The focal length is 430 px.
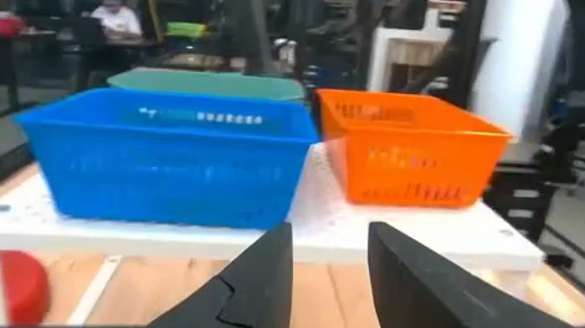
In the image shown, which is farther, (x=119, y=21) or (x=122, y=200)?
(x=119, y=21)

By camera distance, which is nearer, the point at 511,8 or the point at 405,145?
the point at 405,145

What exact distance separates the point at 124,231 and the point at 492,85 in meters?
4.27

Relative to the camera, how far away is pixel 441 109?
0.38 metres

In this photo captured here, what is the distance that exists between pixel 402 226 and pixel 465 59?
0.57 m

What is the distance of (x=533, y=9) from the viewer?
3760 millimetres

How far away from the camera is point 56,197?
231 mm

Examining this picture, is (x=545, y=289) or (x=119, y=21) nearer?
(x=545, y=289)

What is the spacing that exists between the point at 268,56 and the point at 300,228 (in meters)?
0.52

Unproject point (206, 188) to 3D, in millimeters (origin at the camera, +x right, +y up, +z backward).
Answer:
(-47, -13, -229)

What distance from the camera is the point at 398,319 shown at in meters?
0.08

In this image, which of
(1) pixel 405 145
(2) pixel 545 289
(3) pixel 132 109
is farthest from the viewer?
(2) pixel 545 289

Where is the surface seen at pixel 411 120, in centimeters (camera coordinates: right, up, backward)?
(11.6, 4.2, -41.2)

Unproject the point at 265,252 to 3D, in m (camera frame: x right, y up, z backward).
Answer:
(-0.006, -0.018, -0.085)

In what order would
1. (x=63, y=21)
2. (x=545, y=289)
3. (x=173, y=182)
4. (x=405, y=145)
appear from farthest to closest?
(x=63, y=21), (x=545, y=289), (x=405, y=145), (x=173, y=182)

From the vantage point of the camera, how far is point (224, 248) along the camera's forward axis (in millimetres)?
231

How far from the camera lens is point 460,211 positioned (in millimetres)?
289

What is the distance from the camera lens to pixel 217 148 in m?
0.22

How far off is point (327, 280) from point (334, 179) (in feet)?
0.50

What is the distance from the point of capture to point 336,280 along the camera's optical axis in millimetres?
436

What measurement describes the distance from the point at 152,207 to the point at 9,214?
80 millimetres

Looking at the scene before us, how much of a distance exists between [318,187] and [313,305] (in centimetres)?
14.4

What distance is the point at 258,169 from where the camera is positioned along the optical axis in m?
0.23
